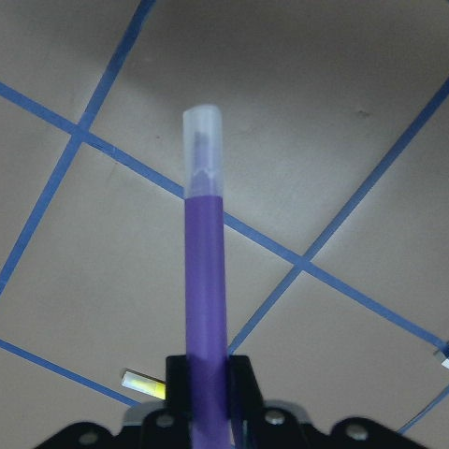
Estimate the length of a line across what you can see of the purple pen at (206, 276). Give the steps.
Physical size ≈ 1.4 cm
Endpoints: (185, 277), (224, 276)
Size in pixels = √((224 - 185)² + (277 - 276)²) = 39 px
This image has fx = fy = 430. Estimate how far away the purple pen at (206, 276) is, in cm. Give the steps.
Depth = focal length · physical size / size in pixels = 430 · 1.4 / 39 = 15.4 cm
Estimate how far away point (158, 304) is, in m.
0.43
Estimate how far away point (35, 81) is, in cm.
34.8
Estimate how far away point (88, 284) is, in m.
0.42
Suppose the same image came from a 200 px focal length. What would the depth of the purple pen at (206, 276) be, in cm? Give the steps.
Depth = focal length · physical size / size in pixels = 200 · 1.4 / 39 = 7.2 cm
